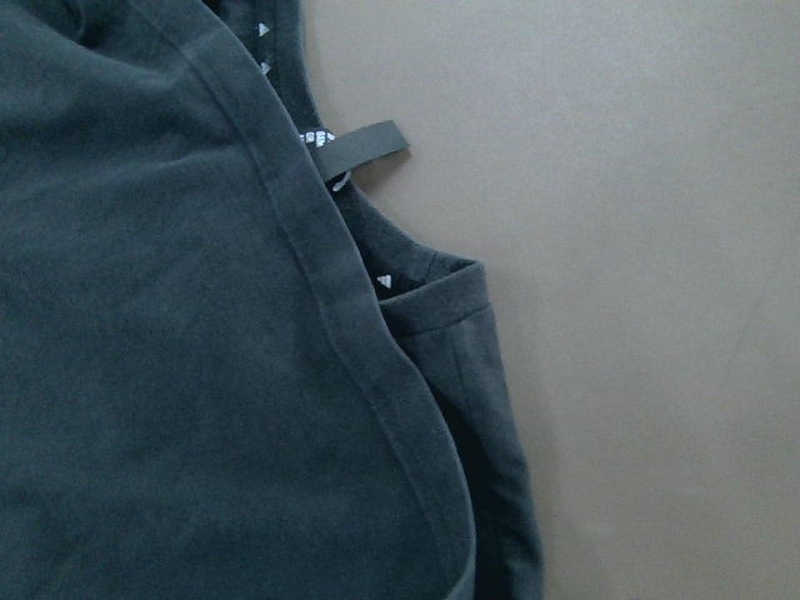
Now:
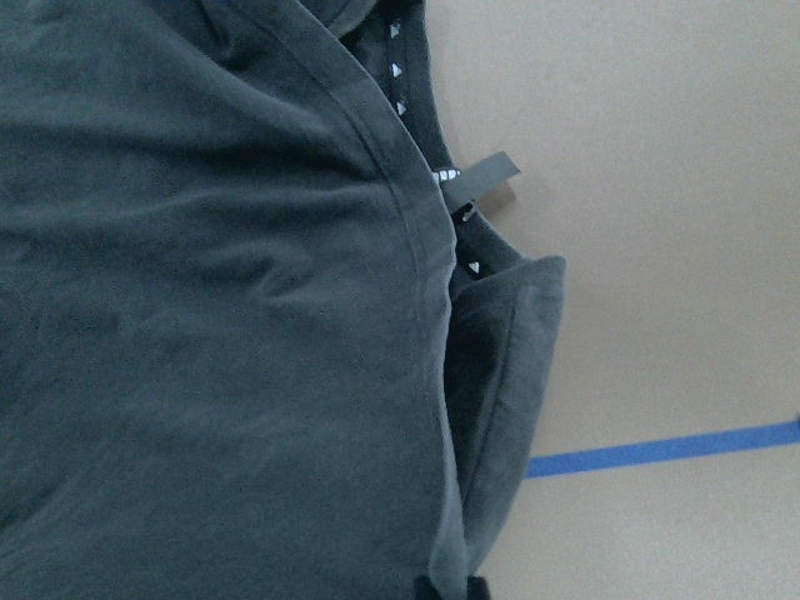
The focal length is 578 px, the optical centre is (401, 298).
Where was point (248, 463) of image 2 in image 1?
out of view
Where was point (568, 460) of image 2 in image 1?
out of view
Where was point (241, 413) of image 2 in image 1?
out of view
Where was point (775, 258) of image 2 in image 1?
out of view
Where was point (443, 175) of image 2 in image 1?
moved
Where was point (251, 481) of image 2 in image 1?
out of view
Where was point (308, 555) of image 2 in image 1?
out of view
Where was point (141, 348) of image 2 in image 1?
out of view
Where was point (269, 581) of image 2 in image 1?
out of view
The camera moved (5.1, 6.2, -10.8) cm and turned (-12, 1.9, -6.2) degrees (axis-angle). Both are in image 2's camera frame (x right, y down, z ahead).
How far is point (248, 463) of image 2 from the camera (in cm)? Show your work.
In image 1: out of view, so can't triangulate
Depth ≈ 29.3 cm
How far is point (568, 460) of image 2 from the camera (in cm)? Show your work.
In image 1: out of view, so can't triangulate
Depth ≈ 28.4 cm
